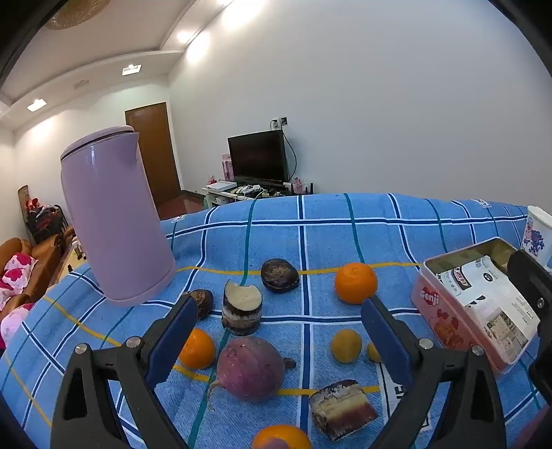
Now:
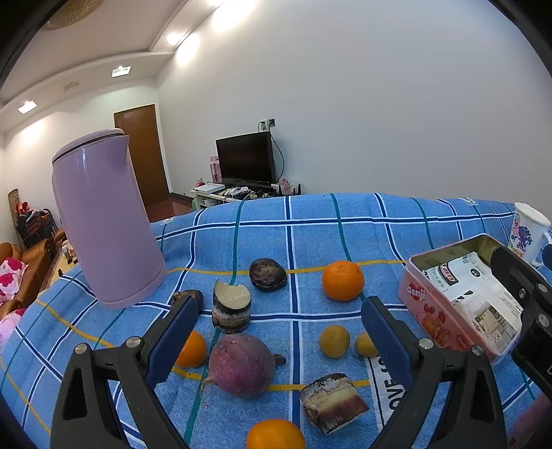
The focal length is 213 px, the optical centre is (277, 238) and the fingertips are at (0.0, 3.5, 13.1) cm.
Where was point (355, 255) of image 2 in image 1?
[368, 257]
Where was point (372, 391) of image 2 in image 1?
[382, 397]
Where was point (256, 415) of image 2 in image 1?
[264, 419]
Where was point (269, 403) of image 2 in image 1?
[278, 407]
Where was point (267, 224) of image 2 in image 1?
[279, 224]
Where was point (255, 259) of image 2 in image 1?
[267, 260]
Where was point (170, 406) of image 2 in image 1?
[176, 407]
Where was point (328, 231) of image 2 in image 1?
[341, 232]
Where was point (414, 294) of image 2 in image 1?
[427, 298]
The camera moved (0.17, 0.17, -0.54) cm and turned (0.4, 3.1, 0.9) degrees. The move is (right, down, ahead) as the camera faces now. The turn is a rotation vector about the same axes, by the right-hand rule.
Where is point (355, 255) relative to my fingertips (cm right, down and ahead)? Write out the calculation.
Same point in image 1: (368, 257)
Lens distortion: small
With the camera's turn undone = (368, 257) rotated by (-0.4, -3.1, -0.9) degrees = (355, 257)
Disparity in y = 257 - 255 = 2 px, too small to triangulate
Estimated depth ≈ 30.4 cm
Right of the camera ≈ 11.6 cm
Down from the camera ≈ 2.6 cm
Offset = (right, down, depth) - fingertips = (11.6, 2.6, 30.4) - (0.0, 3.5, 13.1) = (11.6, -0.9, 17.3) cm
Is that point where the fingertips would close? no
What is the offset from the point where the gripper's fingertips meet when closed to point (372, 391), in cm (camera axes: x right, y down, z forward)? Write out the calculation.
Same point in image 1: (382, 397)
Lens distortion: too large to triangulate
Estimated depth ≈ 12.8 cm
Right of the camera ≈ 7.8 cm
Down from the camera ≈ 12.6 cm
Offset = (right, down, depth) - fingertips = (7.8, 12.6, 12.8) - (0.0, 3.5, 13.1) = (7.8, 9.1, -0.3) cm
Is that point where the fingertips would close? no
